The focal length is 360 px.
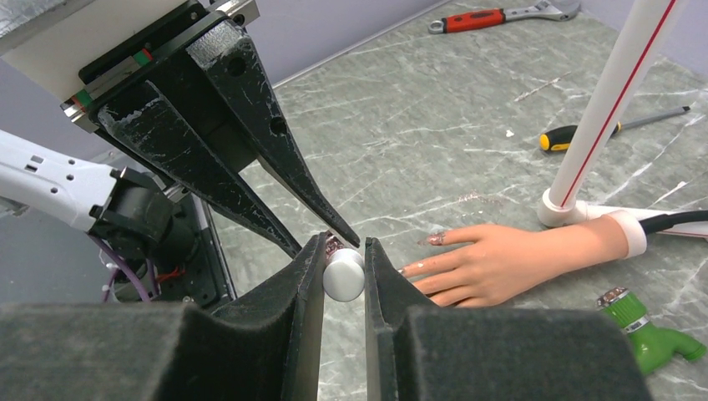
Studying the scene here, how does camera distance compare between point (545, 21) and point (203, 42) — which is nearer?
point (203, 42)

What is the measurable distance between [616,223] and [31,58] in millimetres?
443

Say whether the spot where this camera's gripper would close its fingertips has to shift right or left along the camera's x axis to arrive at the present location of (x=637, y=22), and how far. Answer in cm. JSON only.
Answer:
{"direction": "right", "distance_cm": 17.3}

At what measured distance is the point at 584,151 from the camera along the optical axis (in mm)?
313

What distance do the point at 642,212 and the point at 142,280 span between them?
23.18 inches

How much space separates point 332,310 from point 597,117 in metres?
0.293

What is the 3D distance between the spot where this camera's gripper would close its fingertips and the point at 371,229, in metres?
0.329

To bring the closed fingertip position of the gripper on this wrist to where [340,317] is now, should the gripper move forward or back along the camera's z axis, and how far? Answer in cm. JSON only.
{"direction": "back", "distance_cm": 11.6}

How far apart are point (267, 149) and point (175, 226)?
0.365 metres

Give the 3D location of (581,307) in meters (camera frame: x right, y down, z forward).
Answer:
(0.234, 0.115, 0.380)

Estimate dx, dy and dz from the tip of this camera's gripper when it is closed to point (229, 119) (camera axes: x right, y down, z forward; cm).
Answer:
(-5.4, -5.4, 1.4)

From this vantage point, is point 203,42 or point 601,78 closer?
point 203,42

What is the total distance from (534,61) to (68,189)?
0.651 meters

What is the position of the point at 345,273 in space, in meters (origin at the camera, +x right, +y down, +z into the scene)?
(-0.004, 0.021, 0.101)

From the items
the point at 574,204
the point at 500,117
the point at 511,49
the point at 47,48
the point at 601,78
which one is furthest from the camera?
the point at 511,49

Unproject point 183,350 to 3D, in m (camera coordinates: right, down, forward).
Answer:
(-0.015, 0.013, 0.031)

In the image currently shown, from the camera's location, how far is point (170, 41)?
0.129 metres

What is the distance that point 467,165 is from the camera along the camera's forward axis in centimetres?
50.1

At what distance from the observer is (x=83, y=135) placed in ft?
2.068

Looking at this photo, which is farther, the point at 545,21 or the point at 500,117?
the point at 545,21

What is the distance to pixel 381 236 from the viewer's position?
47.0 centimetres

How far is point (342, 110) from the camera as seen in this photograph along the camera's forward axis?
0.605 metres

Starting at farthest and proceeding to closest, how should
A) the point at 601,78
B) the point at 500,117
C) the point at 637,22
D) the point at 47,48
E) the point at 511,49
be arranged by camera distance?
1. the point at 511,49
2. the point at 500,117
3. the point at 601,78
4. the point at 637,22
5. the point at 47,48

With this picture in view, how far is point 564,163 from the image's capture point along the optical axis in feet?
1.134

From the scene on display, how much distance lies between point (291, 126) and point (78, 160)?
0.306 metres

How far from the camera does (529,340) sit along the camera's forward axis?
1.25 inches

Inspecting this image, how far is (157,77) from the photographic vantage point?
5.06 inches
